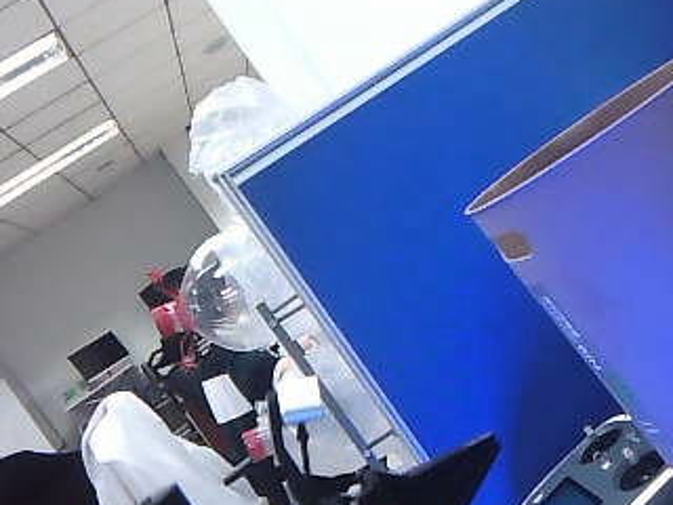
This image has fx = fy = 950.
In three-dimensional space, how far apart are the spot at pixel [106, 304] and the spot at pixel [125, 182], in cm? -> About 71.8 cm.
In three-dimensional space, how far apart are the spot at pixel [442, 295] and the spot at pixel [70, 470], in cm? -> About 298.2 cm.
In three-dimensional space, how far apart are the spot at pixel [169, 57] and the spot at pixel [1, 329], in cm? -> About 181.2 cm.
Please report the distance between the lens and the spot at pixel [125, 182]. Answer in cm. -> Estimated at 588.5 cm.
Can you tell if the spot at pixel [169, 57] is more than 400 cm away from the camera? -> yes
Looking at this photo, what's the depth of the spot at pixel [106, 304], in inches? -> 230.3 in, roughly.
